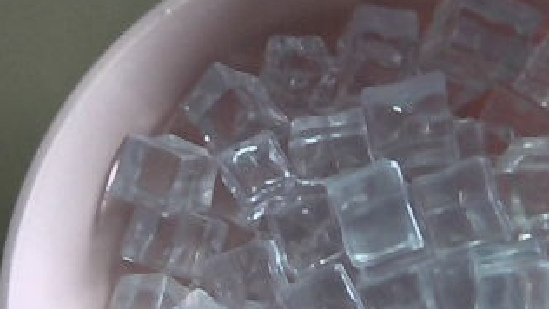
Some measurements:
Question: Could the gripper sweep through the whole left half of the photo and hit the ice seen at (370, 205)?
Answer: no

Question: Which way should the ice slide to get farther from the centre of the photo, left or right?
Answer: right

